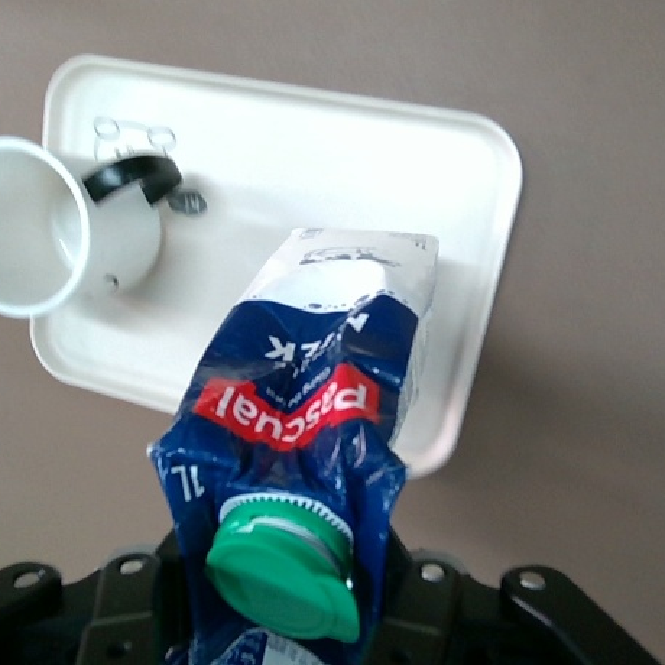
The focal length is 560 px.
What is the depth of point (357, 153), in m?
0.338
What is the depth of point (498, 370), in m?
0.343
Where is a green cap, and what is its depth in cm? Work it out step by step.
Location: (284, 567)
Edge pixels: (214, 538), (353, 597)
Apparent span = √((353 - 214)² + (597 - 538)²) = 151 px
True span ≈ 3.1 cm
Depth = focal length · true span / apparent span = 560 · 3.1 / 151 = 11.5 cm
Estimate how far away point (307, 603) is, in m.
0.112
